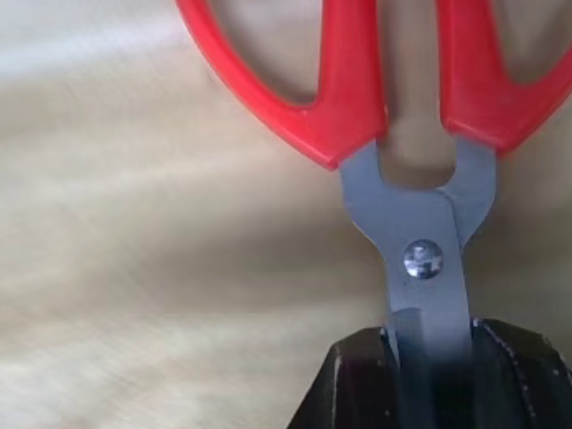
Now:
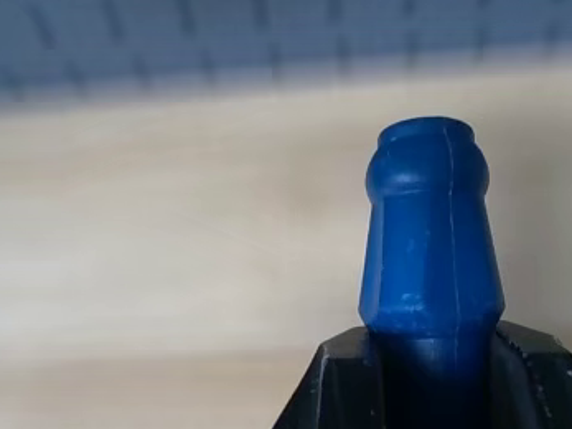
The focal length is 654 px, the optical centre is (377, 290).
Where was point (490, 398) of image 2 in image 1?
on the gripper
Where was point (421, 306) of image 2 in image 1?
moved
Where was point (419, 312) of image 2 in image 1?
moved
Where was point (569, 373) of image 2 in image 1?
on the gripper
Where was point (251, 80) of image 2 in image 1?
out of view
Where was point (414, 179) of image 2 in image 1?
moved
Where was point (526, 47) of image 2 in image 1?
out of view
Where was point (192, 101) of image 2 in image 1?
out of view
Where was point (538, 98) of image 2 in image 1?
out of view
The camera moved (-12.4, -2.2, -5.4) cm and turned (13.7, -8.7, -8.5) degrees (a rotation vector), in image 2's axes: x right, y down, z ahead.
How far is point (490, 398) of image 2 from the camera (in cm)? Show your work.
Match in image 1: it moves with the camera, so can't triangulate
Estimated depth ≈ 9.1 cm
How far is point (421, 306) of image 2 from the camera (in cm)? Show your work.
Match in image 1: it moved, so can't triangulate
Estimated depth ≈ 9.1 cm
